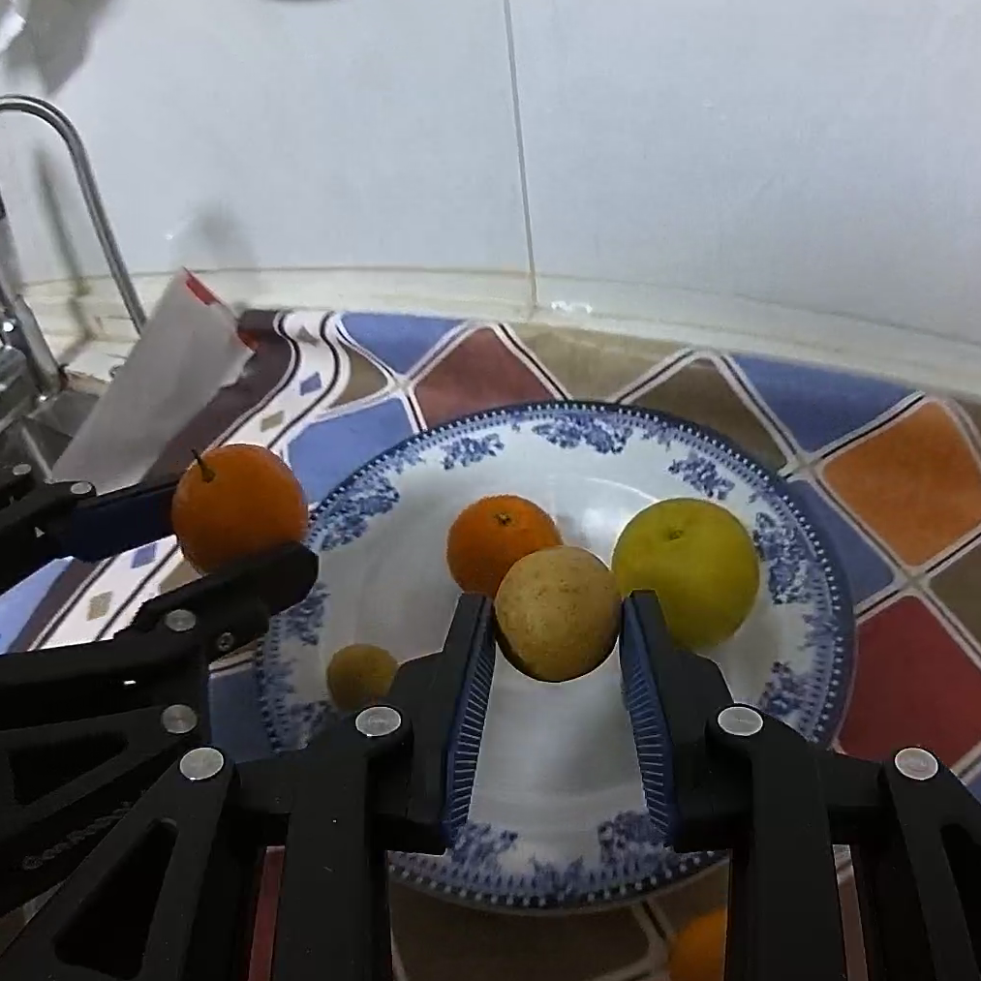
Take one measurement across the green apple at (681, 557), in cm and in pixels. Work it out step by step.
Actual size ≈ 4.8 cm
Edges: (635, 516), (747, 616)
Size in the image = √((747 - 635)² + (616 - 516)²) = 150 px
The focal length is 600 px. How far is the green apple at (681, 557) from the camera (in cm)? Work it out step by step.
Distance = focal length · actual size / size in the image = 600 · 4.8 / 150 = 19.2 cm
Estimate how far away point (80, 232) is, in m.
0.401
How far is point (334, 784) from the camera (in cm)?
6.1
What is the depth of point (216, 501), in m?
0.140
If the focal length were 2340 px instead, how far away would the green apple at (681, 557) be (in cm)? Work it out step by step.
Distance = focal length · actual size / size in the image = 2340 · 4.8 / 150 = 74.9 cm
